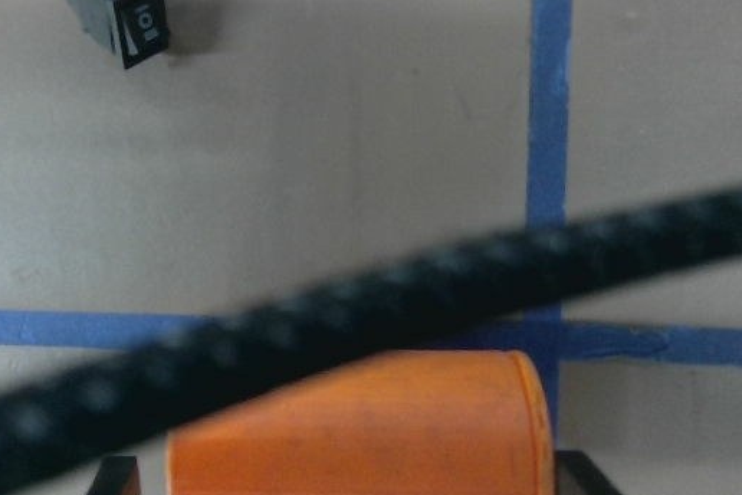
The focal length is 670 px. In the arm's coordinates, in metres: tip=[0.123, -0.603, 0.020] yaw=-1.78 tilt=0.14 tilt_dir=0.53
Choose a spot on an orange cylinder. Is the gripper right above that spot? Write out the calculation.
Orange cylinder: at (357, 453)
Where the gripper would land: (339, 470)
Error right in the picture ≈ 0.005 m
Error up in the picture ≈ 0.010 m
Picture right, in the arm's axes = (cos(yaw), sin(yaw)) = (cos(-1.78), sin(-1.78)) = (-0.208, -0.978)
Picture up, in the arm's axes = (-sin(yaw), cos(yaw)) = (0.978, -0.208)
Move = error right × picture right + error up × picture up = 0.005 × (-0.208, -0.978) + 0.010 × (0.978, -0.208) = (0.009, -0.007) m
Target = tip + move = (0.123, -0.603) + (0.009, -0.007) = (0.132, -0.610) m
Distance to move = √(0.009² + (-0.007)²) = 0.011 m
Lined up (within 0.02 m)? 0.011 < 0.02, so yes
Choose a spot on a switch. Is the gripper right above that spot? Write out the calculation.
Switch: at (133, 19)
Where the gripper would land: (339, 470)
Error right in the picture ≈ -0.048 m
Error up in the picture ≈ 0.110 m
Picture right, in the arm's axes = (cos(yaw), sin(yaw)) = (cos(-1.78), sin(-1.78)) = (-0.208, -0.978)
Picture up, in the arm's axes = (-sin(yaw), cos(yaw)) = (0.978, -0.208)
Move = error right × picture right + error up × picture up = -0.048 × (-0.208, -0.978) + 0.110 × (0.978, -0.208) = (0.118, 0.024) m
Target = tip + move = (0.123, -0.603) + (0.118, 0.024) = (0.241, -0.579) m
Distance to move = √(0.118² + 0.024²) = 0.120 m
Lined up (within 0.02 m)? 0.120 ≥ 0.02, so no
